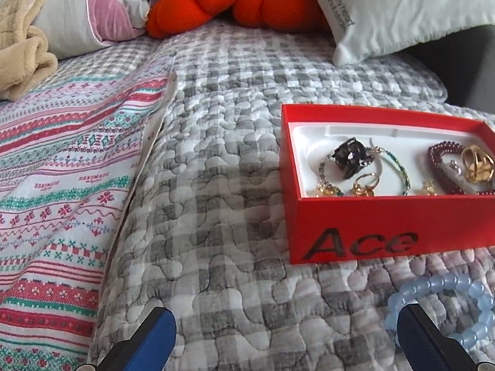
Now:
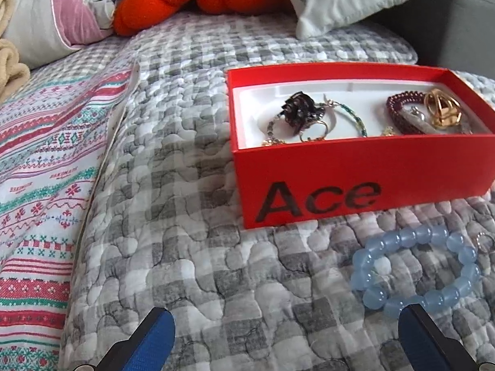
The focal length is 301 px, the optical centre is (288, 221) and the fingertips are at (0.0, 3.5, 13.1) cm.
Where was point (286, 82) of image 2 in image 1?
[336, 123]
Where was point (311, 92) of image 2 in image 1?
[359, 134]
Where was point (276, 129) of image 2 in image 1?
[327, 171]
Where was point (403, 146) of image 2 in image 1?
[446, 205]
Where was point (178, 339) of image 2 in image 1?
[226, 366]
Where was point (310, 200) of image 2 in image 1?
[355, 244]
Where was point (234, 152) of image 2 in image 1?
[298, 198]
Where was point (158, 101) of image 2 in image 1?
[198, 117]
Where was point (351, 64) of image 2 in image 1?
[397, 110]
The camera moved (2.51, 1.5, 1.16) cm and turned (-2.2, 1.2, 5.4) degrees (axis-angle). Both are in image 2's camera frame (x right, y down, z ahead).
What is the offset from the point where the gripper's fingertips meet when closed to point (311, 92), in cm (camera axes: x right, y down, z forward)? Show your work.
Same point in image 1: (359, 134)
Lens distortion: small
Without the rotation = (359, 134) rotated by (2.2, -1.2, -5.4) degrees = (344, 116)
Disparity in x = 344 − 311 = 33 px
Pixels from centre = 344 − 288 = 56 px
Depth = (focal length × move right − pixels from centre × move ahead) ÷ disparity = (301 × 2.51 − 56 × 1.16) ÷ 33 = (755.51 − 64.96) ÷ 33 = 690.55 ÷ 33 = 20.9 cm
Right of the camera ≈ 1.7 cm
Down from the camera ≈ -9.6 cm
From the fingertips = (right, down, depth) − fingertips = (1.7, -9.6, 20.9) − (0.0, 3.5, 13.1) = (1.7, -13.1, 7.8) cm
Would the fingertips close on that exact spot? no
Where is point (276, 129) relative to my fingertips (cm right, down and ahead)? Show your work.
Same point in image 1: (327, 171)
Lens distortion: small
Without the rotation = (327, 171) rotated by (2.2, -1.2, -5.4) degrees = (315, 156)
Disparity in x = 315 − 276 = 39 px
Pixels from centre = 315 − 288 = 27 px
Depth = (focal length × move right − pixels from centre × move ahead) ÷ disparity = (301 × 2.51 − 27 × 1.16) ÷ 39 = (755.51 − 31.32) ÷ 39 = 724.19 ÷ 39 = 18.6 cm
Right of the camera = (x − centre x) × depth ÷ focal length = (276 − 288) × 18.6 ÷ 301 = -0.7 cm
Down from the camera = (y − centre y) × depth ÷ focal length = (129 − 221) × 18.6 ÷ 301 = -5.7 cm
From the fingertips = (right, down, depth) − fingertips = (-0.7, -5.7, 18.6) − (0.0, 3.5, 13.1) = (-0.7, -9.2, 5.5) cm
Would the fingertips close on that exact spot? no
